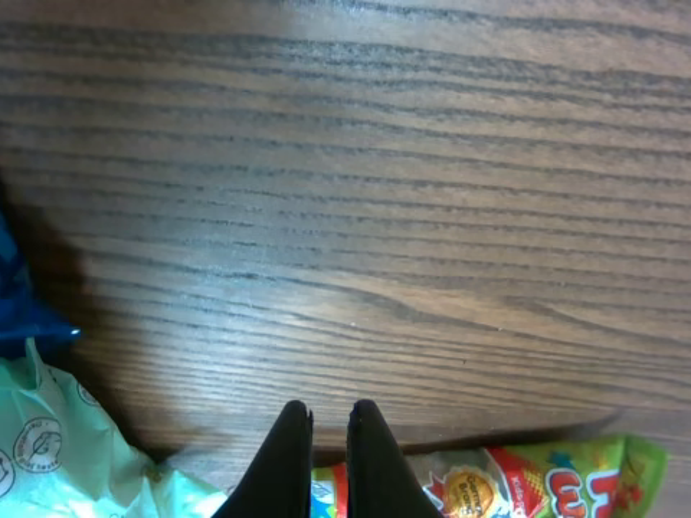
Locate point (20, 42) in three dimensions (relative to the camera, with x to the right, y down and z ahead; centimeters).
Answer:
(-7.2, -4.8, 10.0)

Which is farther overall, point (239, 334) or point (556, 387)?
point (556, 387)

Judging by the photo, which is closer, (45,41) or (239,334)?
(45,41)

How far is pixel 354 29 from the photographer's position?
112mm

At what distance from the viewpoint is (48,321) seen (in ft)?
0.386

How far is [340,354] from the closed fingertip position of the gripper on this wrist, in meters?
0.078

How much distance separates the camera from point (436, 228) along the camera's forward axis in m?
0.148

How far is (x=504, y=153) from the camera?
138mm

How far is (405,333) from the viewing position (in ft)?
0.565

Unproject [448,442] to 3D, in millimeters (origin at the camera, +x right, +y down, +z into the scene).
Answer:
(47, 85, 218)

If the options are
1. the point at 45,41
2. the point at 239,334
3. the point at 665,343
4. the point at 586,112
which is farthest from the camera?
the point at 665,343

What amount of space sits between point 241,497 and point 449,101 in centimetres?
10.7

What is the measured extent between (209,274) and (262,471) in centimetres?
8.7

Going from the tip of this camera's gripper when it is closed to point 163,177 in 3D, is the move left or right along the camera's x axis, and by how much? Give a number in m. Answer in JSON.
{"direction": "left", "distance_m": 0.044}

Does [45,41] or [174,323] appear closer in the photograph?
[45,41]

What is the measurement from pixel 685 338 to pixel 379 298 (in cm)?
14.2

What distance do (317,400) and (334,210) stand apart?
0.085 meters

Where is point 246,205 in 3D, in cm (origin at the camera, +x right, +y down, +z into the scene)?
(-2.8, -1.5, 13.3)

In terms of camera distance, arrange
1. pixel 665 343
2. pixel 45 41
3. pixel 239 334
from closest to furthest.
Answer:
pixel 45 41 → pixel 239 334 → pixel 665 343

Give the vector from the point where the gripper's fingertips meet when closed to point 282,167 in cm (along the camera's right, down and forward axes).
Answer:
(-1.2, -5.9, 3.3)

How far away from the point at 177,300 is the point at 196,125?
0.057 metres

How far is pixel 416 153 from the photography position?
0.435 ft

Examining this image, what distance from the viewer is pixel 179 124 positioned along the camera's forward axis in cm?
11.6

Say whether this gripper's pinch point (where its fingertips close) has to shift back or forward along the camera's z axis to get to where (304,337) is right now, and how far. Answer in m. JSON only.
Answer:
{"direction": "forward", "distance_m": 0.070}

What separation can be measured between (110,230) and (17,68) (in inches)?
1.78

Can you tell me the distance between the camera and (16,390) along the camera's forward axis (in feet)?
0.369

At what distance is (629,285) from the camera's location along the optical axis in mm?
179
